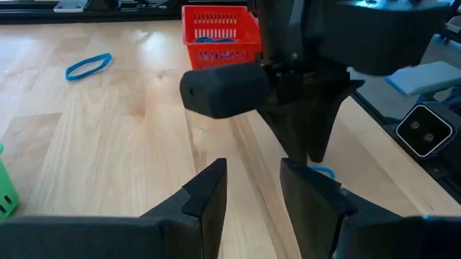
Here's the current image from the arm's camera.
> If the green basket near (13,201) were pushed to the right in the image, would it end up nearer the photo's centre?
yes
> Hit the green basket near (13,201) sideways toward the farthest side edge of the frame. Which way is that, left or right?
right
